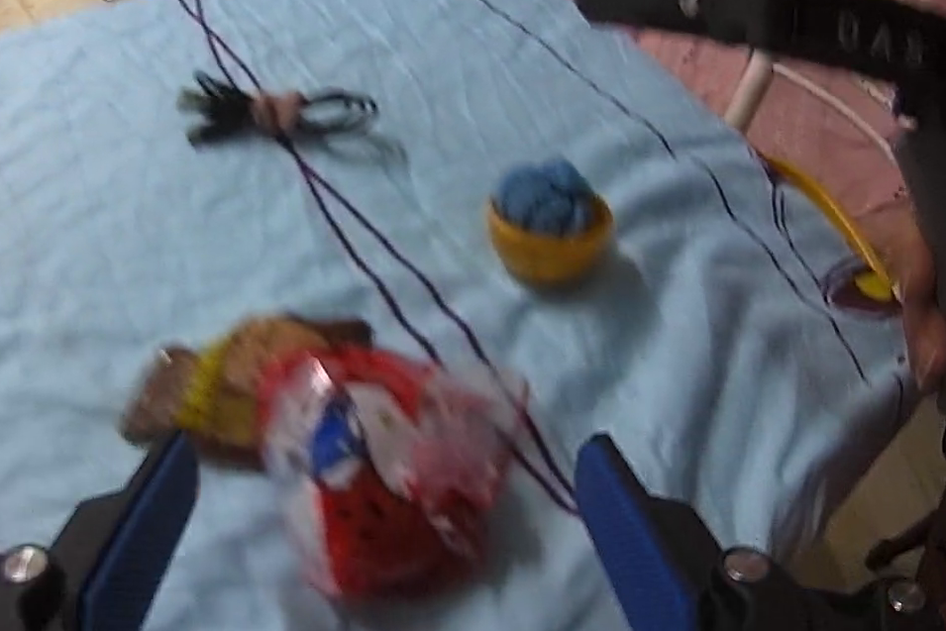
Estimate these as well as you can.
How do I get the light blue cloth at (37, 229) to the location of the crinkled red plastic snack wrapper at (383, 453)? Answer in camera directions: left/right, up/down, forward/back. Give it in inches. Right by 4.9 inches, then down by 2.2 inches, then back by 2.8 inches
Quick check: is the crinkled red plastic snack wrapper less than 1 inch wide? No
